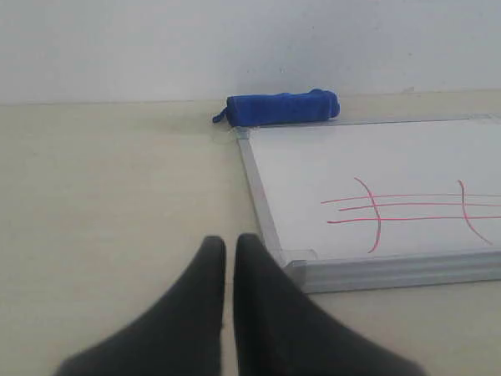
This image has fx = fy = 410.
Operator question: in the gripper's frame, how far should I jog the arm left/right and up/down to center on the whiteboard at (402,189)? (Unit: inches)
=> 7.4 inches right, 4.1 inches down
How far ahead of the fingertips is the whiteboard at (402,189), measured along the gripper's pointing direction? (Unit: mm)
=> 324 millimeters
